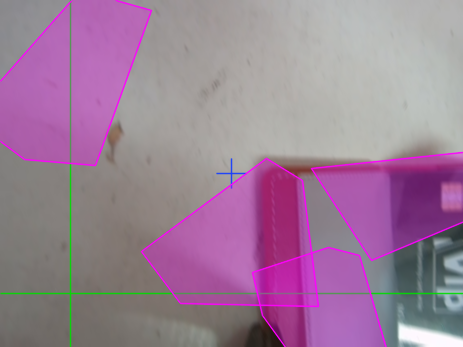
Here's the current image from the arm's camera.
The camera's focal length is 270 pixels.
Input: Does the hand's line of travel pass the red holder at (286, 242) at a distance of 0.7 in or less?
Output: no
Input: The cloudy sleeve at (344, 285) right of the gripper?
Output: yes
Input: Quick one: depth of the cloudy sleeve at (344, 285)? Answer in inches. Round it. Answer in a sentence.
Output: The camera is separated from the cloudy sleeve at (344, 285) by 4 in.
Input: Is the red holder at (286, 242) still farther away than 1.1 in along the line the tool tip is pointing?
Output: no
